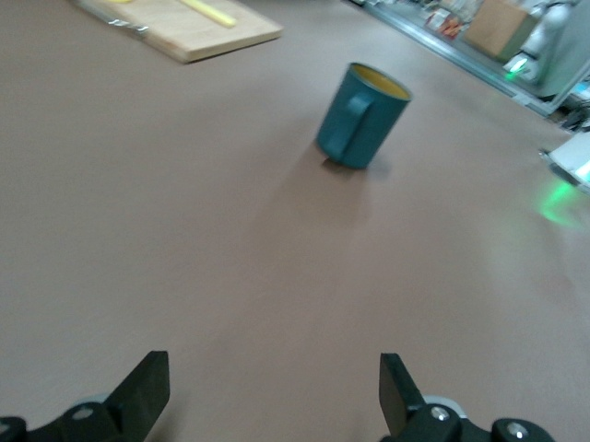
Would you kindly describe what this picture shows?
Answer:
A dark teal mug with a yellow inside stands on a smooth brownish surface, with two black gripper fingers at the bottom edge, part of a wooden board at the top left, and some equipment at the top right.
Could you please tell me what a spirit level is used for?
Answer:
A spirit level is used to check whether a surface is perfectly horizontal or vertical.
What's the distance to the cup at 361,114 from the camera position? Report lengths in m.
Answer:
around 0.366 m
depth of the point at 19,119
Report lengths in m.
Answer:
around 0.267 m
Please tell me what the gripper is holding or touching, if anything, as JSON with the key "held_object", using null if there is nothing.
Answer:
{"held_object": null}
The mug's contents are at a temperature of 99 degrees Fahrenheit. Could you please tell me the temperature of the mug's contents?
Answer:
The mug's contents are at 99 degrees Fahrenheit.
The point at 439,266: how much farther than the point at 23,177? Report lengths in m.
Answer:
around 0.120 m
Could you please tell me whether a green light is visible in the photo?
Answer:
Yes, it is.
